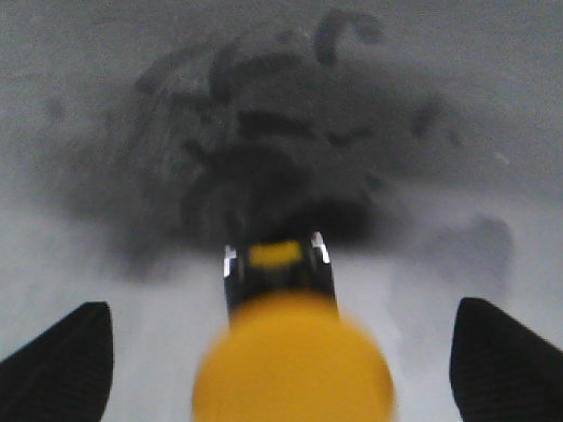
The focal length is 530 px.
**Question:** How far do I shift left or right to line up with the yellow-capped push-button switch at pixel (294, 384)? Give it in centimeters.
**Answer:** 0.2 cm to the right

**Question:** Camera distance of the yellow-capped push-button switch at pixel (294, 384)? Give it in centimeters.
**Answer:** 10.4 cm

